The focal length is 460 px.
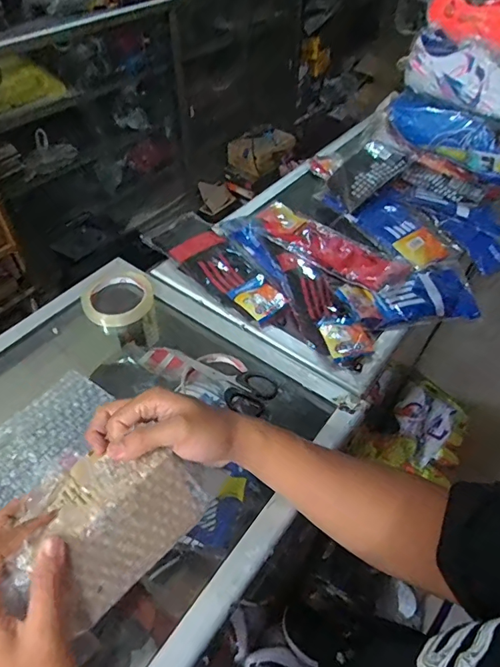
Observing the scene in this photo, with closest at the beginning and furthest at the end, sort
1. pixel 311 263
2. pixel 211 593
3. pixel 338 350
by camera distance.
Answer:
pixel 211 593, pixel 338 350, pixel 311 263

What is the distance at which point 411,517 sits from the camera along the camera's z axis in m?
0.432

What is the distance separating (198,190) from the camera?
2441 millimetres

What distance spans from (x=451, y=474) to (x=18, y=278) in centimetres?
164.4

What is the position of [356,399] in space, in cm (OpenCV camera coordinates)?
(13.1, 8.1, 56.4)

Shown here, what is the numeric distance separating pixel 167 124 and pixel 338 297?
1.826 metres

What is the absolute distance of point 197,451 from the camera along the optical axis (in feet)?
1.320

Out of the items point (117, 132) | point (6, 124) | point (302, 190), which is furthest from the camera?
point (117, 132)

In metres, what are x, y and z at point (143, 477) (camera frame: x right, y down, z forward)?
(-0.089, 0.119, 0.382)

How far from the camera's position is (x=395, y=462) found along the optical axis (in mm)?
1314

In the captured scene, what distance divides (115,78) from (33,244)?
771 mm

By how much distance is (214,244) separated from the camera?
0.753 metres

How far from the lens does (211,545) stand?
0.496 m

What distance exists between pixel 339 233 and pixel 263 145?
1745mm

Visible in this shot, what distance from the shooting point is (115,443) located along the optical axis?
39.1cm

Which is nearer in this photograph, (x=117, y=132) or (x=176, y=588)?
(x=176, y=588)

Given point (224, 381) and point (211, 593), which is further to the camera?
point (224, 381)

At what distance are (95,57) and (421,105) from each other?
1.415 m

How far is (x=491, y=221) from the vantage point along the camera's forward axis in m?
0.825

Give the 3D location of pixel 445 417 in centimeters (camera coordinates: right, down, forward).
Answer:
(62.4, 26.9, 146.5)

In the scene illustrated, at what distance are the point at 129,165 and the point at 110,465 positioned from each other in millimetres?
1958

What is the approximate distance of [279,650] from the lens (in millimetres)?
1004

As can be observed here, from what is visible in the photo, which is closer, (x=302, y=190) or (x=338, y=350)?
(x=338, y=350)
